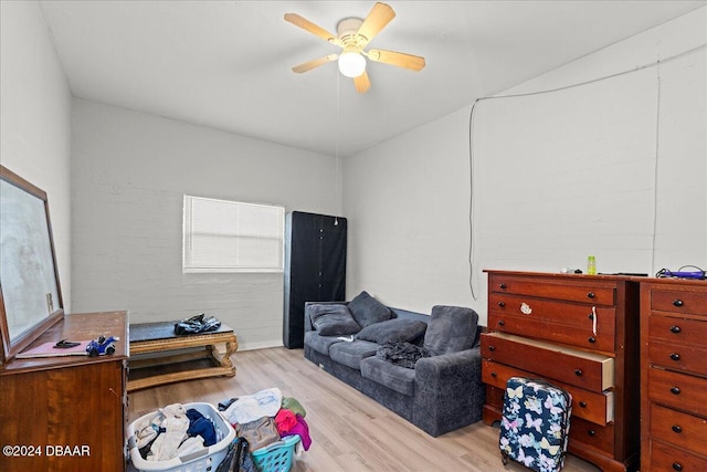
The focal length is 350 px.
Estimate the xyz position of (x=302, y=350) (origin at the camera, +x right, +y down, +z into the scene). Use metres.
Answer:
(-0.71, 1.58, 4.75)

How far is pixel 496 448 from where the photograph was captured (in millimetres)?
2396

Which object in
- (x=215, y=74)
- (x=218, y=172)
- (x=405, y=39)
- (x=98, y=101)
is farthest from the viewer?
(x=218, y=172)

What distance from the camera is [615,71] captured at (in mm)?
2545

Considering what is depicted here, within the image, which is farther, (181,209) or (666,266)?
(181,209)

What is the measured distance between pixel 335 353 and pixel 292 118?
8.98ft

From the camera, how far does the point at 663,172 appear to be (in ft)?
7.61

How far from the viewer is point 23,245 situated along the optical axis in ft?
5.65

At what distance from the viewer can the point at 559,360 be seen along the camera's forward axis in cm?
226

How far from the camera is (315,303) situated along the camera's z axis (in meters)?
4.61

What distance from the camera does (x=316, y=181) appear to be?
5469 millimetres

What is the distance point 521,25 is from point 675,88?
1078mm

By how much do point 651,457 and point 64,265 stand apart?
4.65m

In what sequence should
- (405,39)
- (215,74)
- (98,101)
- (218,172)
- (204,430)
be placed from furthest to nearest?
1. (218,172)
2. (98,101)
3. (215,74)
4. (405,39)
5. (204,430)

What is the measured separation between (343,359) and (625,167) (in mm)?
2896

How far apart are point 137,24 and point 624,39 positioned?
3.52 meters

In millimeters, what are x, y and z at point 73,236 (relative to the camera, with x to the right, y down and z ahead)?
(-2985, 0, 3684)

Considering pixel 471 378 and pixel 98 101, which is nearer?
pixel 471 378

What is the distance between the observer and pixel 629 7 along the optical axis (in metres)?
2.18

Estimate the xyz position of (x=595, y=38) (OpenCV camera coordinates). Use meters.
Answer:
(1.75, -1.43, 2.50)

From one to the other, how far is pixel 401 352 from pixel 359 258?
87.9 inches

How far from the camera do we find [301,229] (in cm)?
488

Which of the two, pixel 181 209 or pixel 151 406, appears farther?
pixel 181 209
